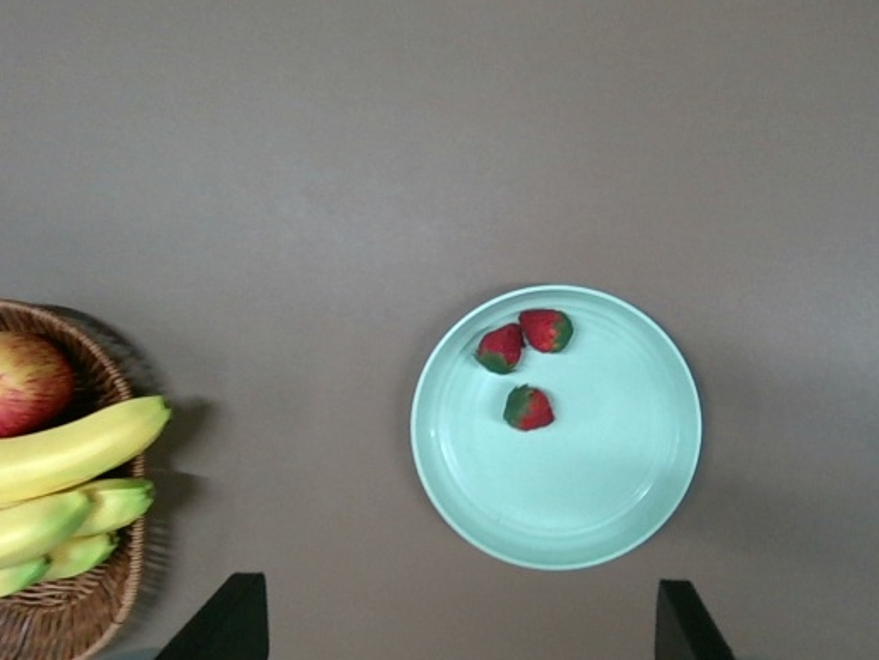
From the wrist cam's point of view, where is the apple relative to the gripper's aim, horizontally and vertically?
About 12.3 in to the left and 1.1 in up.
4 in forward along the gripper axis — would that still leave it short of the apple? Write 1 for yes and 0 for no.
1
